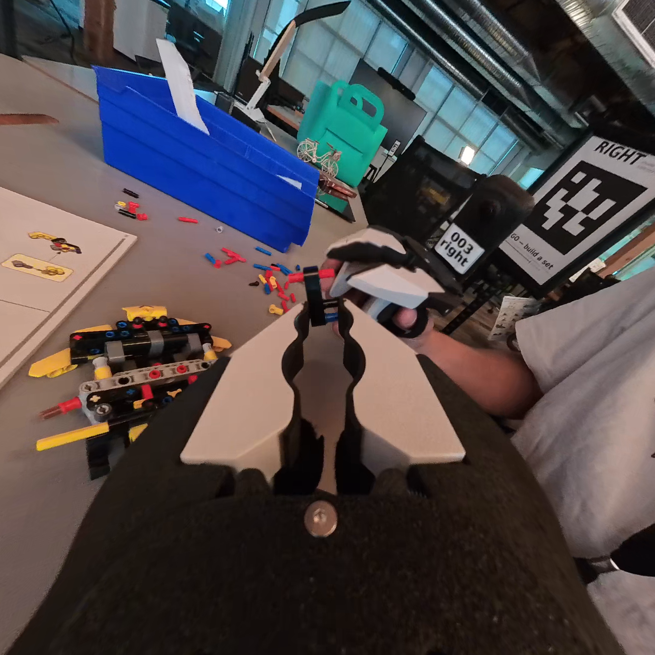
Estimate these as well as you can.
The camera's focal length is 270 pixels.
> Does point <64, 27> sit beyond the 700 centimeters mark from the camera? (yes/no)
no
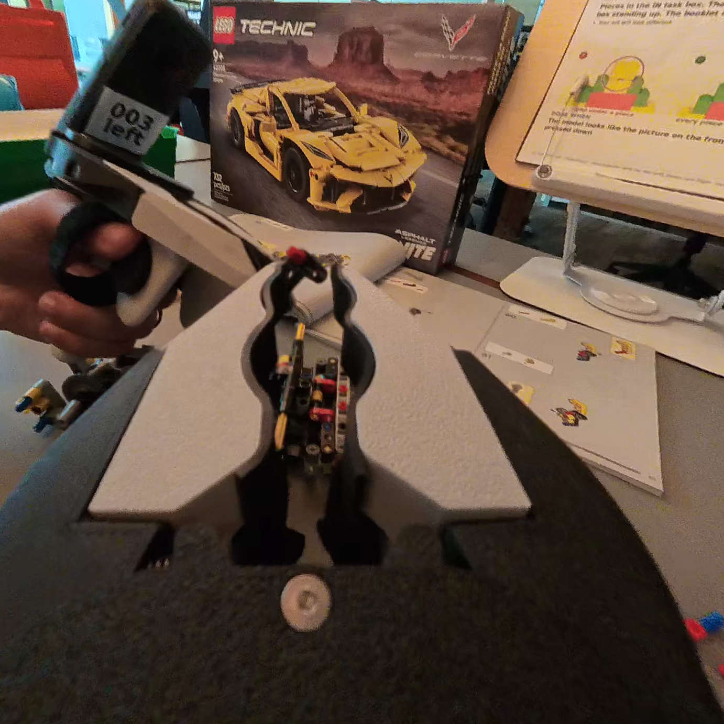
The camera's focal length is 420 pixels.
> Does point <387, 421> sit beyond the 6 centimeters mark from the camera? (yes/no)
yes
